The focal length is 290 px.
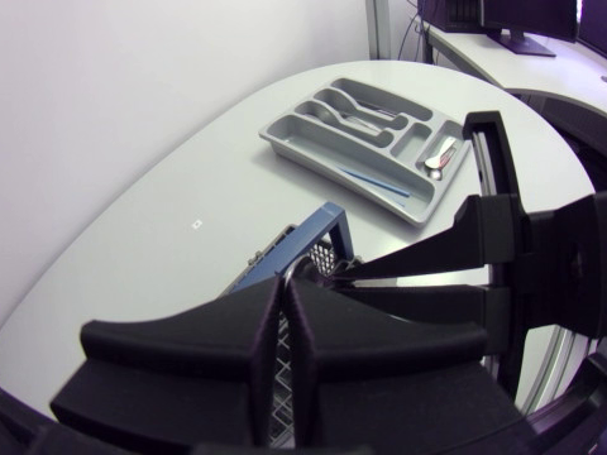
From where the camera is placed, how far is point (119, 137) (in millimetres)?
544

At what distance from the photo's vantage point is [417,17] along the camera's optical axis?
1.034 m

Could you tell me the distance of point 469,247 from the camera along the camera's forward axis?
0.340ft

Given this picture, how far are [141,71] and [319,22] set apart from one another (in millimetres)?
660

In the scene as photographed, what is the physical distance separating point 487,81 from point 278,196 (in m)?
0.831

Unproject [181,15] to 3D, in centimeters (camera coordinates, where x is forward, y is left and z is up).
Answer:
(49.4, 28.2, 49.8)

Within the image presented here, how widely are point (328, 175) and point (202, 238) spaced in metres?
0.250

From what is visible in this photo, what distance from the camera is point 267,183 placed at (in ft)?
1.767

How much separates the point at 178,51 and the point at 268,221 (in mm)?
479

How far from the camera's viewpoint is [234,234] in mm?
482

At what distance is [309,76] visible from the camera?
2.553ft

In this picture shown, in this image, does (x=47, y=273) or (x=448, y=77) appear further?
(x=448, y=77)

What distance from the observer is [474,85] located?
65.0 centimetres

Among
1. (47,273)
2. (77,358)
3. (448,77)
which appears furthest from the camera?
(448,77)

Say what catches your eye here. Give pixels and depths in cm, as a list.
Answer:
- drawer organizer [329, 171]: 47.0 cm

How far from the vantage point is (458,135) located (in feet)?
1.709

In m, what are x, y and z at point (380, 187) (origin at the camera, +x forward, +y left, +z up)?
(0.489, -0.135, 0.068)

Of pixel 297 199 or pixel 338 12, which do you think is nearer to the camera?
pixel 297 199
